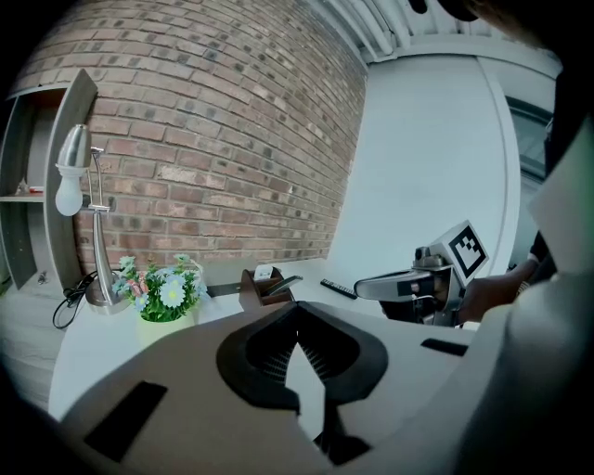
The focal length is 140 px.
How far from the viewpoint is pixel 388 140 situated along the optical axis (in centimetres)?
79.5

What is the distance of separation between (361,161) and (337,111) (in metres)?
0.407

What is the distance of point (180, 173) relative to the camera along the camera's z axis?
36.2 cm

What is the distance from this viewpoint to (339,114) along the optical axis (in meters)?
0.733

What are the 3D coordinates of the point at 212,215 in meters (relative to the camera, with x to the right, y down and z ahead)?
(-0.310, -0.074, 0.480)

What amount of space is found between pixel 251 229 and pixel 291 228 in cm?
24.4

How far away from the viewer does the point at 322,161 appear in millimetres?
770

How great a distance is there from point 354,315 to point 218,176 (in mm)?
555

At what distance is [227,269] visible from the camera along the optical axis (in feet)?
1.591

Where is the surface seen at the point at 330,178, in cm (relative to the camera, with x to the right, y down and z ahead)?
(23.6, -37.2, 86.5)

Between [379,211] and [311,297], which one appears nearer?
[311,297]

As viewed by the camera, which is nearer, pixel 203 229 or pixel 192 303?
pixel 192 303

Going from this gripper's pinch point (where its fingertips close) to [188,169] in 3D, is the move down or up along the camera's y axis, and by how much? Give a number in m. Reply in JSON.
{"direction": "up", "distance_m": 0.273}

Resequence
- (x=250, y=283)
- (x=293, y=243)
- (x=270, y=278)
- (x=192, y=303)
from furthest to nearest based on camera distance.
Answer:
(x=293, y=243), (x=270, y=278), (x=250, y=283), (x=192, y=303)

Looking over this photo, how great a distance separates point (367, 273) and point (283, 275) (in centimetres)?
62.8

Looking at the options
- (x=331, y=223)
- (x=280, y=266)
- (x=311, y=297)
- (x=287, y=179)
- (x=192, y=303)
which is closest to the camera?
(x=192, y=303)

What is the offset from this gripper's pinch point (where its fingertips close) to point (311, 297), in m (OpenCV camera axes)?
(0.059, 0.196, 0.423)

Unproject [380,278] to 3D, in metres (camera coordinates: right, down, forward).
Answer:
(0.115, 0.059, 0.167)

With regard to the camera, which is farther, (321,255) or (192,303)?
(321,255)

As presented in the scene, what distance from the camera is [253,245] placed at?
643 millimetres

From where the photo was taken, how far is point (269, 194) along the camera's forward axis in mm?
616

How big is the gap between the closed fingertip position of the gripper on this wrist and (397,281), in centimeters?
12.6

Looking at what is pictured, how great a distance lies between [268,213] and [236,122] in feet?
1.324

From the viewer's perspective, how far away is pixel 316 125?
2.150ft

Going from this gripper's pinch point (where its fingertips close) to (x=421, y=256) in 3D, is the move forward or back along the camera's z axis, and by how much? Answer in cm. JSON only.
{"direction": "forward", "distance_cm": 6.4}

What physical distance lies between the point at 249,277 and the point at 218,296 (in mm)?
154

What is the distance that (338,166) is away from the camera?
880mm
